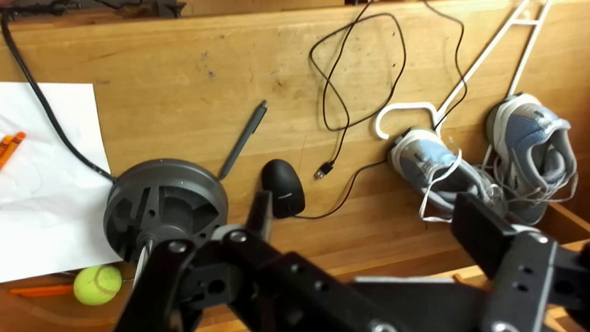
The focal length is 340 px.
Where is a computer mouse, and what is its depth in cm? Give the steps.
Pixel: (283, 186)
Opposite edges: (269, 160), (295, 215)
Span in the image = sqrt((295 - 269)^2 + (215 - 160)^2) = 61 px
True span: about 10.2 cm
Depth = focal length * true span / span in the image = 340 * 10.2 / 61 = 56.9 cm
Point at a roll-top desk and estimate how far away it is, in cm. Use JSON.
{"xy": [170, 102], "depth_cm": 44.9}
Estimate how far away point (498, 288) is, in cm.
8.4
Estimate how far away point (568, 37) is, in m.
0.535
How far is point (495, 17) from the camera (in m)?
0.493
